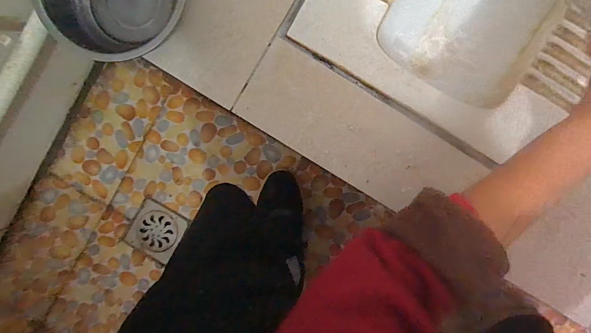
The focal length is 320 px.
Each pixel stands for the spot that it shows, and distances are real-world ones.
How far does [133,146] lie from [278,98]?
384mm

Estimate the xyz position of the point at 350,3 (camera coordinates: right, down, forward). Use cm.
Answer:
(7.4, -21.9, 43.4)

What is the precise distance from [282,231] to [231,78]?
299 mm

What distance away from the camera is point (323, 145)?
0.45 meters

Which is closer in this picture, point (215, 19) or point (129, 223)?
point (215, 19)

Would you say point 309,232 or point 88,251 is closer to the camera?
point 309,232

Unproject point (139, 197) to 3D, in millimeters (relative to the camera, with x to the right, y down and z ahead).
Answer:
(-331, 66, 684)

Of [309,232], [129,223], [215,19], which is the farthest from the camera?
[129,223]

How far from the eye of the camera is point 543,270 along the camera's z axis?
17.95 inches

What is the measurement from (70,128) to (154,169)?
6.97 inches

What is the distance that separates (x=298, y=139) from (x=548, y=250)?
0.38 m

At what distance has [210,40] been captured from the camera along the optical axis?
442 millimetres

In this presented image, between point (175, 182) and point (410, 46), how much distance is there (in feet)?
1.69

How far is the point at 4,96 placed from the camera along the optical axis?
428 mm

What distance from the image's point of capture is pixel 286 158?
653 mm

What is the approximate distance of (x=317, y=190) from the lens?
2.138ft

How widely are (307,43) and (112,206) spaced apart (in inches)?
21.24

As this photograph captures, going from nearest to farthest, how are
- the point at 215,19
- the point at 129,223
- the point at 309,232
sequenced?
1. the point at 215,19
2. the point at 309,232
3. the point at 129,223

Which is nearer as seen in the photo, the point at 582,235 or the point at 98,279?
the point at 582,235

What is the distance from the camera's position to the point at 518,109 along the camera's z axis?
0.44 metres

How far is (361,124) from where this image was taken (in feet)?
1.47

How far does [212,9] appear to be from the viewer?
0.44 metres

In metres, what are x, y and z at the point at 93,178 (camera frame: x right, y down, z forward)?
(-0.423, 0.025, 0.679)
